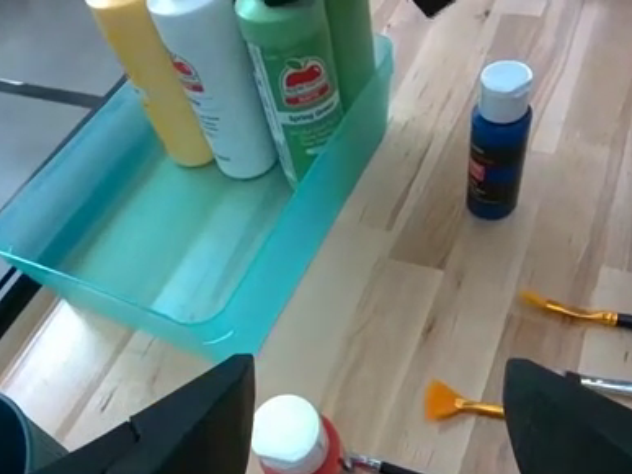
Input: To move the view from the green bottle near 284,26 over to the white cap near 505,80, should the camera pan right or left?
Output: right
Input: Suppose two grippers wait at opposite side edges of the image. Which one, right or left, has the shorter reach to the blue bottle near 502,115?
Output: right
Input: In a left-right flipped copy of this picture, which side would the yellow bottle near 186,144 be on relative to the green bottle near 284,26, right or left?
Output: right
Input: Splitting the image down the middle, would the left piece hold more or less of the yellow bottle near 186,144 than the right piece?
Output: more
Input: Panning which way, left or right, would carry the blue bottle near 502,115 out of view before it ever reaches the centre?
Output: left
